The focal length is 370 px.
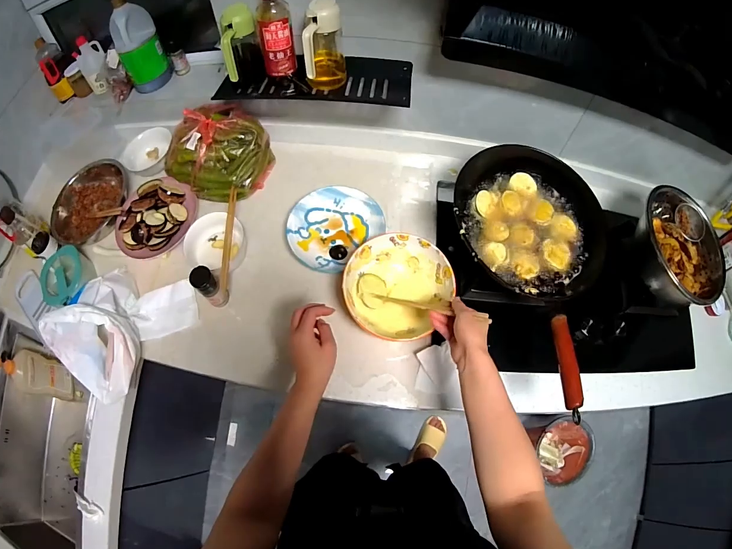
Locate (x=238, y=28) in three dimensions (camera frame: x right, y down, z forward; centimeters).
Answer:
(-23.5, -46.1, 54.3)

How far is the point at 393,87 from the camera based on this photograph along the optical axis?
660 mm

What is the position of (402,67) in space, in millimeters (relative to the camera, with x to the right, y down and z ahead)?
(79, -423, 662)

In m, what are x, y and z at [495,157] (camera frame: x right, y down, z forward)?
(0.261, -0.230, 0.671)

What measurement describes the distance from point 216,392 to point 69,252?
0.812 meters

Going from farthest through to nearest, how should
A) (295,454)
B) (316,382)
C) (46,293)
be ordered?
(46,293), (316,382), (295,454)

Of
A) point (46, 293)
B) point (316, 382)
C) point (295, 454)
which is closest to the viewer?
point (295, 454)

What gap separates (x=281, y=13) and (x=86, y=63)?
0.642 meters

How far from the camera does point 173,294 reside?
714 millimetres

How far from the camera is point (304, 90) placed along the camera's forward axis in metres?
0.642

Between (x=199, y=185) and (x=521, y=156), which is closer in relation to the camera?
(x=521, y=156)

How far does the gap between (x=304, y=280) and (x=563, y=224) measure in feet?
1.802

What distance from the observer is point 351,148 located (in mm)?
867

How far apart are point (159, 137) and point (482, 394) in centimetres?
99.0

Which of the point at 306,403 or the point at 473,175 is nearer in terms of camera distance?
the point at 306,403

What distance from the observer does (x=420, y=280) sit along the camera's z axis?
709 mm

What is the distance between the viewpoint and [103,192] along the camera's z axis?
77.5 cm

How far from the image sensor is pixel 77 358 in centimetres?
54.9

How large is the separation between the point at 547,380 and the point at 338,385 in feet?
1.401

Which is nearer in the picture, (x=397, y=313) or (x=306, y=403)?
(x=306, y=403)

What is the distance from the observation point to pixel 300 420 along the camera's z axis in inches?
18.02

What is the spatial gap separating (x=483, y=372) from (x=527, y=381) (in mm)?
278

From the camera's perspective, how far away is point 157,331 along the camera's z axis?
26.68 inches
